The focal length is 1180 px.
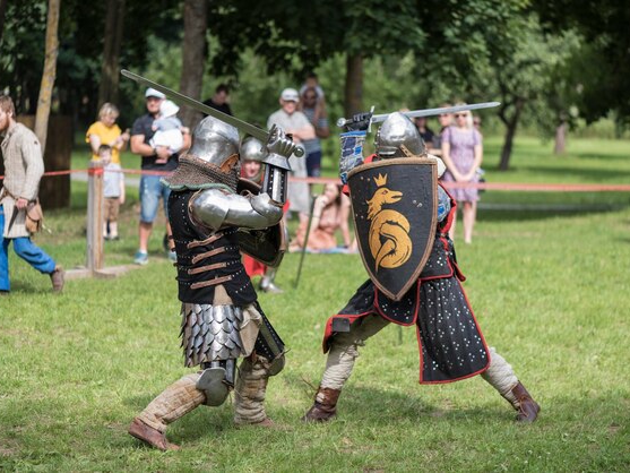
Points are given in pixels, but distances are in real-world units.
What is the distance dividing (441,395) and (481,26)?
10085 mm

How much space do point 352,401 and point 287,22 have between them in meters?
9.43

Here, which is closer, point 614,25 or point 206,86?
point 614,25

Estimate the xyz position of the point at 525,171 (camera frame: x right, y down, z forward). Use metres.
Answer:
(6.42, -1.98, 35.81)

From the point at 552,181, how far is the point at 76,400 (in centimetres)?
2518

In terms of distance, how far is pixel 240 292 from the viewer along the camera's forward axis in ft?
18.8

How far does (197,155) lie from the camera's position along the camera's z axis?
225 inches

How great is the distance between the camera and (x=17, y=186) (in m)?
9.16

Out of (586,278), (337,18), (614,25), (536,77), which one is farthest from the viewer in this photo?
(536,77)

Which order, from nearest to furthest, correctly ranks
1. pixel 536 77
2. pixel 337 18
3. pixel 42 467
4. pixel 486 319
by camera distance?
pixel 42 467
pixel 486 319
pixel 337 18
pixel 536 77

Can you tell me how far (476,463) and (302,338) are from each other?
3.12 meters

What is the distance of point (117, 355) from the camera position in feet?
25.6

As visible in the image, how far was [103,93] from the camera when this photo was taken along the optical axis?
53.2 ft

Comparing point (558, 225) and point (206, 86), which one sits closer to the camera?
point (558, 225)

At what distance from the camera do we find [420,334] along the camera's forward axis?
20.4 feet

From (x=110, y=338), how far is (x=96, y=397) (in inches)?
58.7

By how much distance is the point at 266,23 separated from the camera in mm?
17473

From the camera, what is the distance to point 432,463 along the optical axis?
18.3 feet

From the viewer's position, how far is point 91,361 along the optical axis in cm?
762

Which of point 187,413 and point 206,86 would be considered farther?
point 206,86

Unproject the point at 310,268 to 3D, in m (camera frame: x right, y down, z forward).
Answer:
(-0.05, 0.32, 11.73)

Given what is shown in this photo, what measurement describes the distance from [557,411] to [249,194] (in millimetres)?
2233

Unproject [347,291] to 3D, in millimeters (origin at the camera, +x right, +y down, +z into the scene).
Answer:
(291, 487, 10428)
